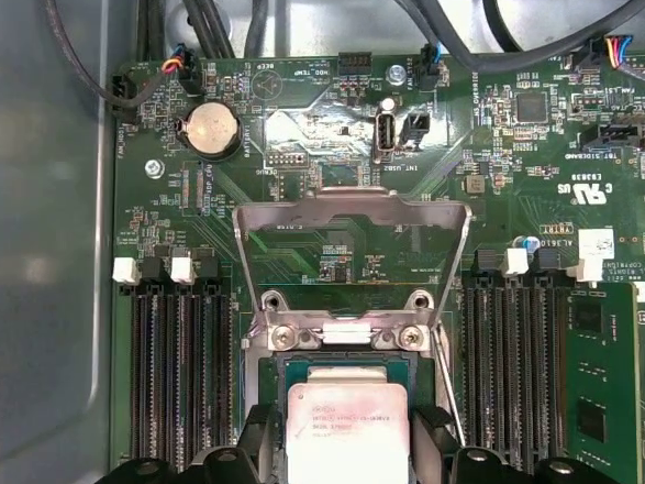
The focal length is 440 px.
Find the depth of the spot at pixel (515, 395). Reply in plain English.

The spot at pixel (515, 395) is at a depth of 15.8 cm.

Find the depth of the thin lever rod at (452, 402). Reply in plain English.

The thin lever rod at (452, 402) is at a depth of 15.9 cm.

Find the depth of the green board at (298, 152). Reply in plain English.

The green board at (298, 152) is at a depth of 17.0 cm.

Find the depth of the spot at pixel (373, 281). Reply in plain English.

The spot at pixel (373, 281) is at a depth of 16.5 cm.

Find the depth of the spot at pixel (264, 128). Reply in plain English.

The spot at pixel (264, 128) is at a depth of 17.1 cm.

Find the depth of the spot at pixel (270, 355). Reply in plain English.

The spot at pixel (270, 355) is at a depth of 16.1 cm.

